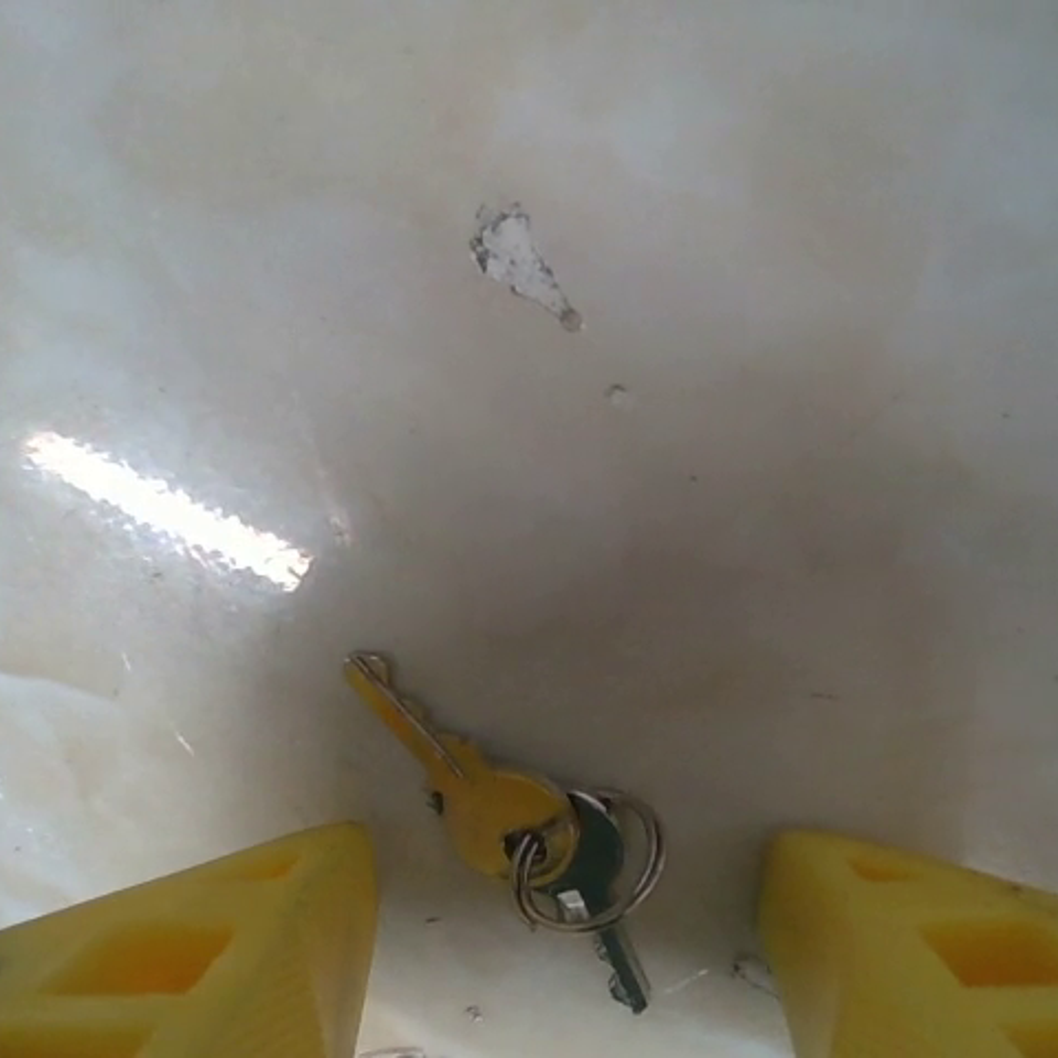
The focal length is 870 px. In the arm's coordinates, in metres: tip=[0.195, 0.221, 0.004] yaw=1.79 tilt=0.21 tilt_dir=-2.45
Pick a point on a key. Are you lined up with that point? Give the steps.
Key: at (435, 752)
Going straight down, the gripper lands at: (577, 866)
Error right in the image ≈ -0.014 m
Error up in the image ≈ 0.014 m
Image right, in the arm's axes = (cos(yaw), sin(yaw)) = (cos(1.79), sin(1.79)) = (-0.217, 0.976)
Image up, in the arm's axes = (-sin(yaw), cos(yaw)) = (-0.976, -0.217)
Move = error right · image right + error up · image up = -0.014 · (-0.217, 0.976) + 0.014 · (-0.976, -0.217) = (-0.011, -0.017) m
Goal = tip + move = (0.195, 0.221) + (-0.011, -0.017) = (0.184, 0.204) m
Length of the move = √((-0.011)² + (-0.017)²) = 0.02025 m
Lined up (within 0.02 m)? 0.02025 ≥ 0.02, so no
